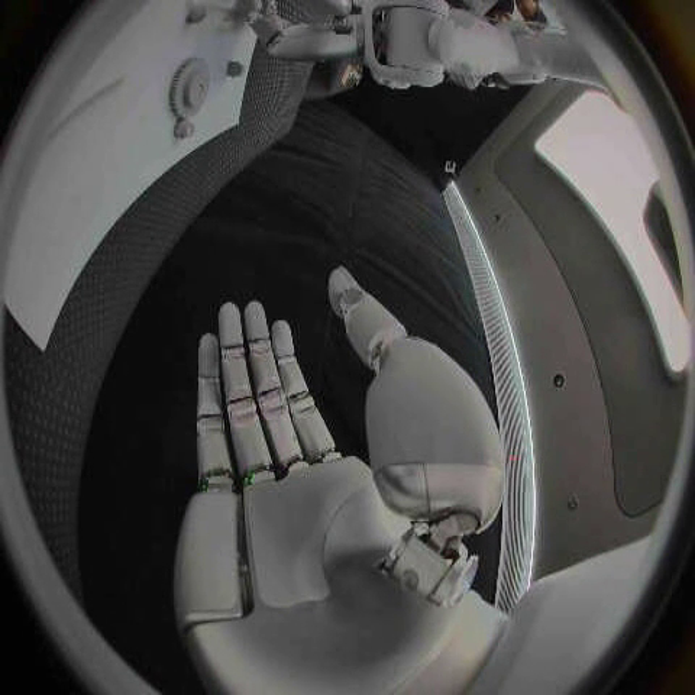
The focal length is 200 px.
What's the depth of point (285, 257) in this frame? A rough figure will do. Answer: roughly 25 inches
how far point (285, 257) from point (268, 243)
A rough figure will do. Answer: roughly 3 inches
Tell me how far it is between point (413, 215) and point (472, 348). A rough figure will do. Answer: roughly 30 inches
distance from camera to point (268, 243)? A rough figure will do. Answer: roughly 24 inches
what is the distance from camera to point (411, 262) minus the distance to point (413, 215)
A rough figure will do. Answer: roughly -6 inches
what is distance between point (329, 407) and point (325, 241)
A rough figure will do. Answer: roughly 20 inches
